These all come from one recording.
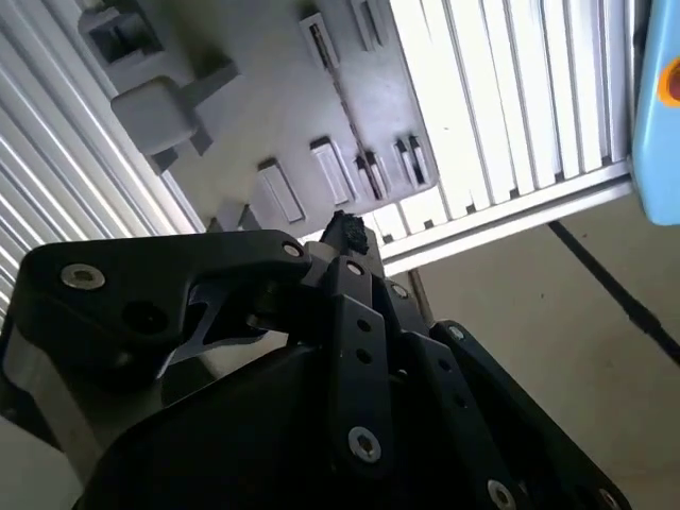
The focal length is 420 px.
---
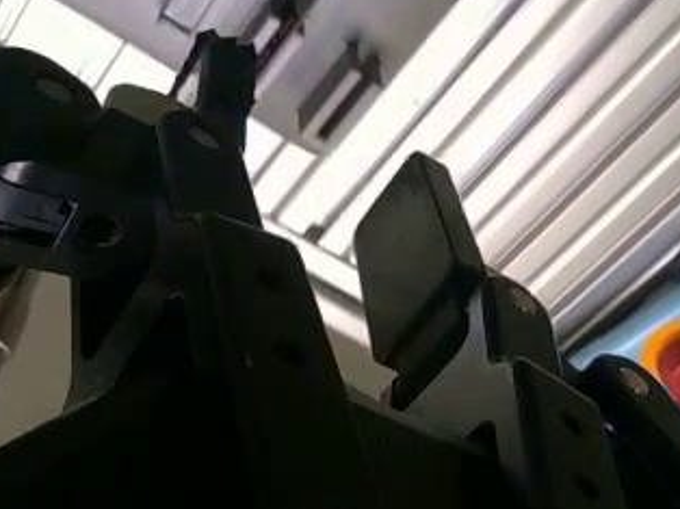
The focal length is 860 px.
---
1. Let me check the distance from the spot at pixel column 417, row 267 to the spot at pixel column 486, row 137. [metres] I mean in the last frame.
0.237 meters.
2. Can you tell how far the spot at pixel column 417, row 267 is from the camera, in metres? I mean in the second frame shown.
0.134 meters.
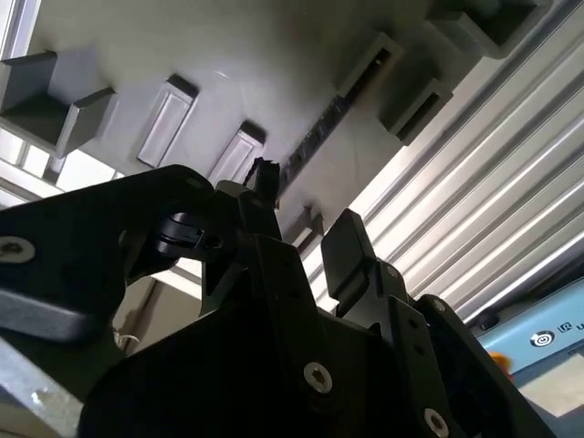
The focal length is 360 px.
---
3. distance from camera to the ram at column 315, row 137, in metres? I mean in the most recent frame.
0.216 meters.
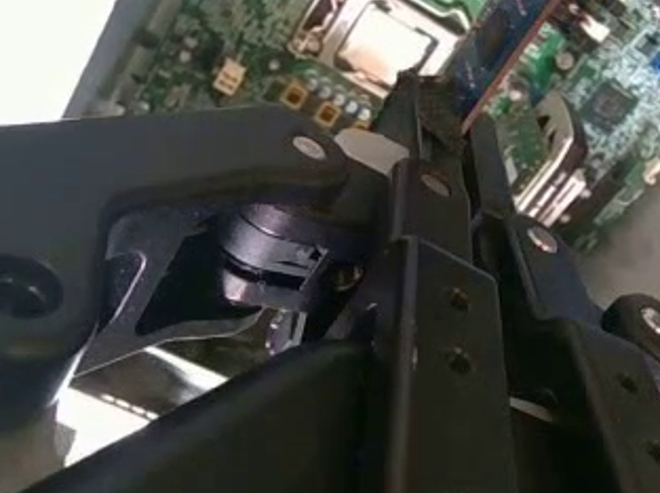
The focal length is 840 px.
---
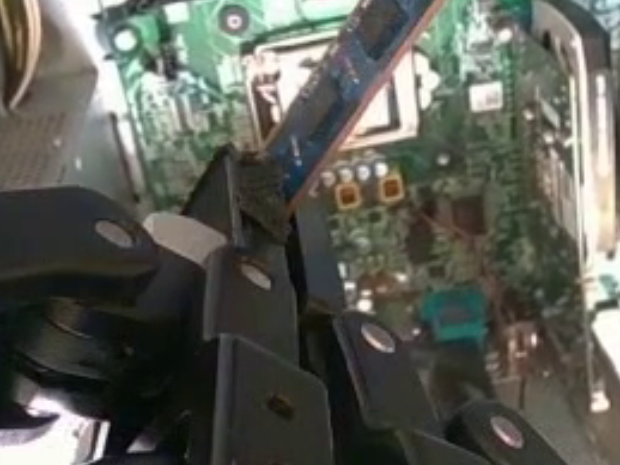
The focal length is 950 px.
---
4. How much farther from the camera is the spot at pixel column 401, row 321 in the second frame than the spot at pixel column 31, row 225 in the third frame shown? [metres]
0.063 meters.
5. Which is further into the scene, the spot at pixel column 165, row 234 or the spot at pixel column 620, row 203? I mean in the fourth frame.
The spot at pixel column 620, row 203.
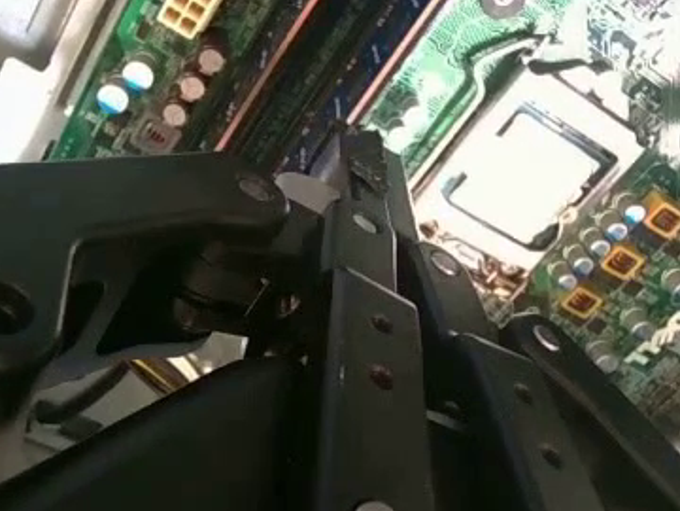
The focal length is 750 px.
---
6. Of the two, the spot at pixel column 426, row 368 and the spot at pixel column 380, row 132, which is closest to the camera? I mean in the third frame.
The spot at pixel column 426, row 368.
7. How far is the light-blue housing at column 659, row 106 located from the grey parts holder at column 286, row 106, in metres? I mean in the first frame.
0.273 meters.
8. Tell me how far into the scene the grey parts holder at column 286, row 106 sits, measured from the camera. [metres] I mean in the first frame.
0.321 meters.
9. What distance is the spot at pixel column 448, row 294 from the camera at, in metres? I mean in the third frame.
0.297 meters.
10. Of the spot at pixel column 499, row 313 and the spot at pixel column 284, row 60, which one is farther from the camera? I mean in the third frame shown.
The spot at pixel column 499, row 313.
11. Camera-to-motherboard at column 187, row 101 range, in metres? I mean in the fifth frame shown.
0.386 meters.
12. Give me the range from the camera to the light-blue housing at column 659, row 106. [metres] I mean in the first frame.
0.301 meters.
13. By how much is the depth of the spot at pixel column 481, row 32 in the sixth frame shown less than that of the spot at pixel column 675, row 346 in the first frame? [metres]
0.574 meters.
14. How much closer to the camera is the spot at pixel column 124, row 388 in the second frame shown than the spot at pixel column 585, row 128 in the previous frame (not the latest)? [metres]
0.245 meters.
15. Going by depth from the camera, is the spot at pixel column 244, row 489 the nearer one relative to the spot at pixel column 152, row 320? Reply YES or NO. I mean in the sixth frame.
YES.
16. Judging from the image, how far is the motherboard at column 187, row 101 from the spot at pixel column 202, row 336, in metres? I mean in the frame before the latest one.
0.292 meters.
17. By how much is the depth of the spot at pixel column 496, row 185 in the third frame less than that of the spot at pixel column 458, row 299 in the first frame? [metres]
1.184 meters.
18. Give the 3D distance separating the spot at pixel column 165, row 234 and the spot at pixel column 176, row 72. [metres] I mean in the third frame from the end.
0.323 meters.
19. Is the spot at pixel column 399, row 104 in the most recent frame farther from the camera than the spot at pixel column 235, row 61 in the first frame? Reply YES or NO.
NO.
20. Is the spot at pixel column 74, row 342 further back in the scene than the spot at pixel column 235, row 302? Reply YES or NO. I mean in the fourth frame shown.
NO.
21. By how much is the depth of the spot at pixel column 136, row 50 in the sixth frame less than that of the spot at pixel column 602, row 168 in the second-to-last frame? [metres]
0.145 meters.
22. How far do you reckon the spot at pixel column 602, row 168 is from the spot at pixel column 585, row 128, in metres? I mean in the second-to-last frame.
0.019 meters.
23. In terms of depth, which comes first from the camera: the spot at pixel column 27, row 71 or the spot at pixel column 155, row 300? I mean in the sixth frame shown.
The spot at pixel column 155, row 300.
